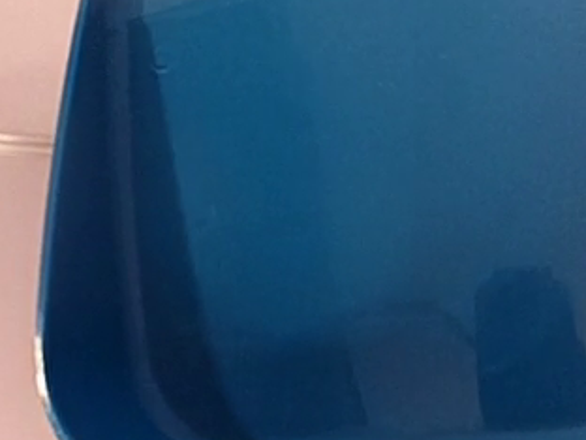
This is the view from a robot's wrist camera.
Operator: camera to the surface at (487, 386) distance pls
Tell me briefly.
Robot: Seen from the camera, the surface at (487, 386) lies at a depth of 9.6 cm.
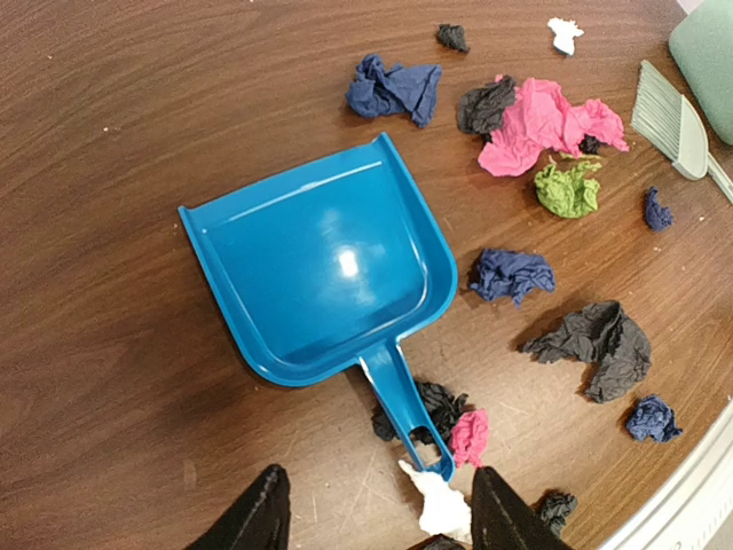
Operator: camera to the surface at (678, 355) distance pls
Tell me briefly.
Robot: Seen from the camera, the surface at (678, 355) lies at a depth of 25.3 cm.
